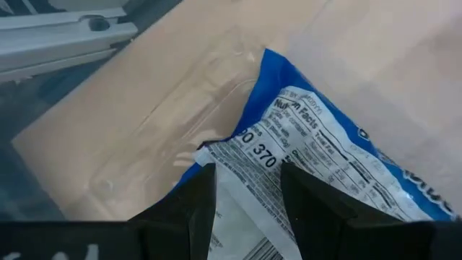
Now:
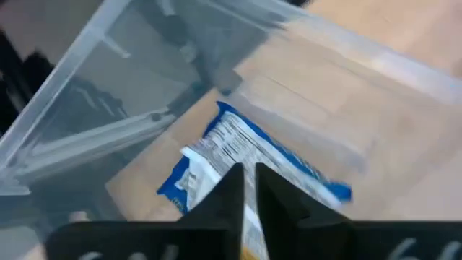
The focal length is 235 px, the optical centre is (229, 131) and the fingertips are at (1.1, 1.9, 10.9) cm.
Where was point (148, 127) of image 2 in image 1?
[82, 39]
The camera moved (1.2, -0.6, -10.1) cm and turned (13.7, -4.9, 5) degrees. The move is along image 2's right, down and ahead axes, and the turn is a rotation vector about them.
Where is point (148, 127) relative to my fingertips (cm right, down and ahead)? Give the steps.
In image 1: (82, 39)
Lens distortion: small
With the camera's turn undone = (82, 39) rotated by (-13.7, 4.9, -5) degrees = (111, 113)
Shift in x = 111 - 148 = -37 px
Pixels from centre = 111 - 229 = -118 px
Depth = (focal length * move right - pixels from centre * move ahead) / shift = (235 * 1.2 - (-118) * (-10.1)) / (-37) = (282 - 1191.8) / (-37) = -909.8 / (-37) = 24.6 cm
Right of the camera = (x - centre x) * depth / focal length = (148 - 229) * 24.6 / 235 = -8.5 cm
Down from the camera = (y - centre y) * depth / focal length = (127 - 131) * 24.6 / 235 = -0.4 cm
From the fingertips = (right, down, depth) - fingertips = (-8.5, -0.4, 24.6) - (1.1, 1.9, 10.9) = (-9.6, -2.3, 13.7) cm
Between the fingers? no
